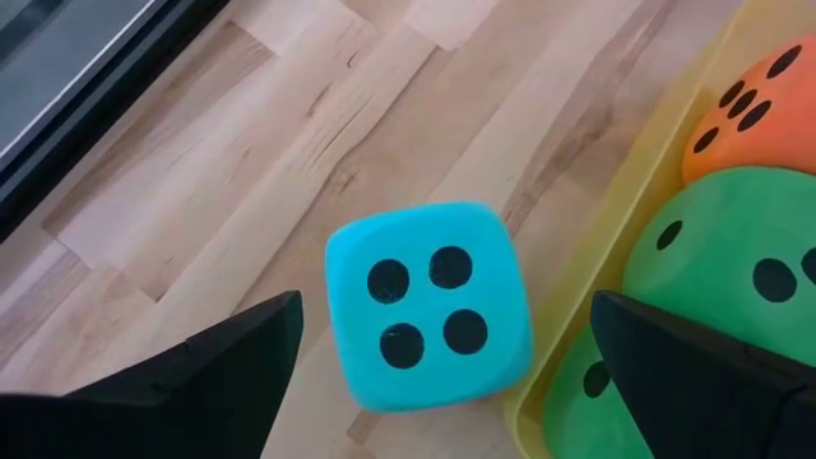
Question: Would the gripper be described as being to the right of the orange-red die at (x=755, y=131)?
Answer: nope

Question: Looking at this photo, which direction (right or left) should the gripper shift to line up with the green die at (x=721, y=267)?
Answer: right

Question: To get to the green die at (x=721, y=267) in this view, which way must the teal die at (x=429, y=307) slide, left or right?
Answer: right

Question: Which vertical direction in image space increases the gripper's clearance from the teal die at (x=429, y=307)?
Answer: up

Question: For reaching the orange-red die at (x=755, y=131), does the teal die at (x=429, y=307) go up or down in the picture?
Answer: up

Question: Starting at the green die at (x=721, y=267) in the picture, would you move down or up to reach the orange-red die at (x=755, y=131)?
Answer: up

